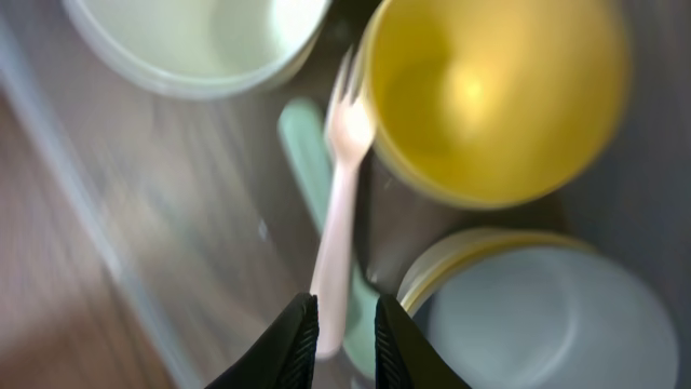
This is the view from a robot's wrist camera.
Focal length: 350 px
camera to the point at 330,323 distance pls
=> 0.204 metres
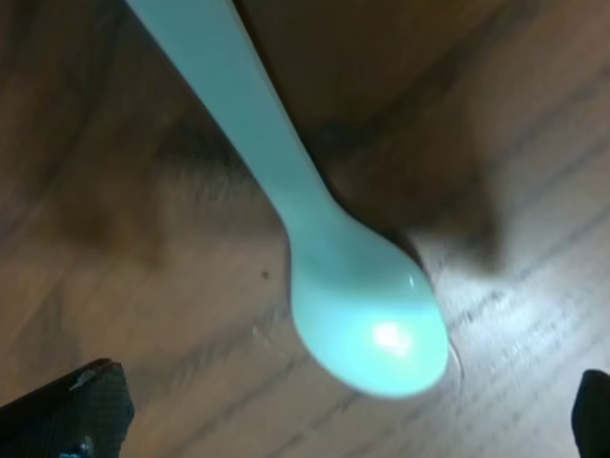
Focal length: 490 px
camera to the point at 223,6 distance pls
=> 0.099 metres
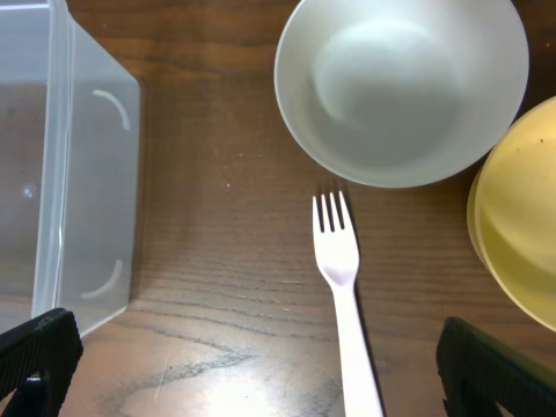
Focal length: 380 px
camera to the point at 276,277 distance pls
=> 0.239 metres
